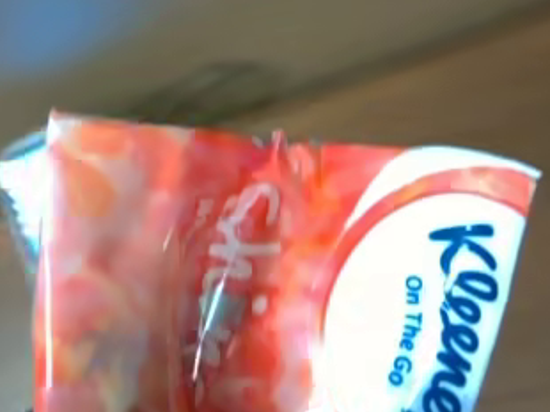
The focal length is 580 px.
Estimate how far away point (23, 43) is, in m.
0.36
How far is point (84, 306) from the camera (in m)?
0.07
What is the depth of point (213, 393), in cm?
7.3
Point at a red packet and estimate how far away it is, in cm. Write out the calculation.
Location: (274, 286)
Edge pixels: (36, 311), (491, 350)
Size in pixels = sqrt((491 - 36)**2 + (350 - 311)**2) = 457 px
Physical size ~ 5.4 cm
Depth = focal length * physical size / size in pixels = 580 * 5.4 / 457 = 6.9 cm
